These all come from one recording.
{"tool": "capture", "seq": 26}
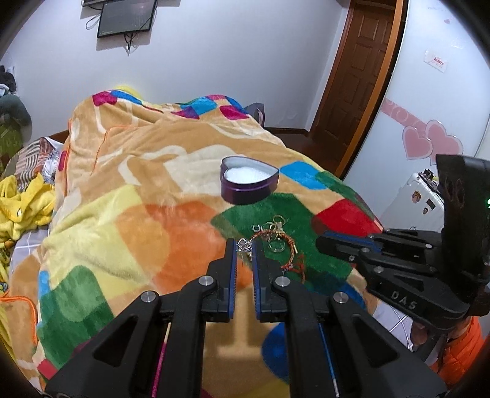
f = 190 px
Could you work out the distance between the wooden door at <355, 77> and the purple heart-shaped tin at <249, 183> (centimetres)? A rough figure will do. 204 cm
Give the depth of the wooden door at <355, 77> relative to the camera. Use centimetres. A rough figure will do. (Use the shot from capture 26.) 141 cm
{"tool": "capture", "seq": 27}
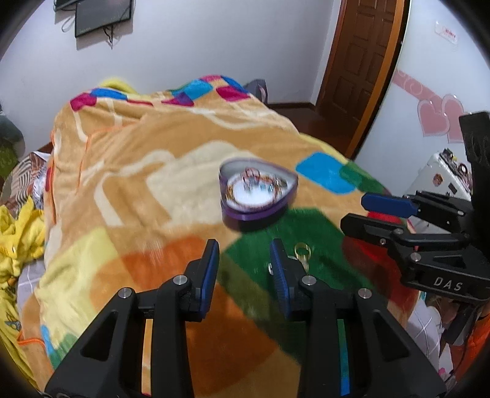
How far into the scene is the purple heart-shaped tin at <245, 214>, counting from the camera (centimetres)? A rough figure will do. 19 cm
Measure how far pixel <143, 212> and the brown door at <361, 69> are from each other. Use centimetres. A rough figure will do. 204 cm
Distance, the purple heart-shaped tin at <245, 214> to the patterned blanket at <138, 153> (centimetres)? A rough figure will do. 21 cm
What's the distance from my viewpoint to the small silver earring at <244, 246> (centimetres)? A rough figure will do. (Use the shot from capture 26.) 22 cm
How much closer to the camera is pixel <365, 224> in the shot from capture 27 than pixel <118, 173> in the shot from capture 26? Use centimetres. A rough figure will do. 16 cm
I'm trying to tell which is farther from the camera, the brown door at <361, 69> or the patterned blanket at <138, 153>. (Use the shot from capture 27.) the brown door
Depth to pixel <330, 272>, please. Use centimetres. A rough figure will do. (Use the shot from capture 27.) 17 cm
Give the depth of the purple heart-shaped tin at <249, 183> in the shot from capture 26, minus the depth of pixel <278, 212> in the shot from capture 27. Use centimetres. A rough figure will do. 6 cm
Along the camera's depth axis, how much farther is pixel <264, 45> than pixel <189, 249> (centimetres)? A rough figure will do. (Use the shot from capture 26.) 110 cm
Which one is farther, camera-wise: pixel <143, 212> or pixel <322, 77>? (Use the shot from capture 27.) pixel <322, 77>
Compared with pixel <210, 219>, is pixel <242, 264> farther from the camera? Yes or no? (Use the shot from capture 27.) no
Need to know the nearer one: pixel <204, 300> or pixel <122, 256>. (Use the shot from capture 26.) pixel <204, 300>
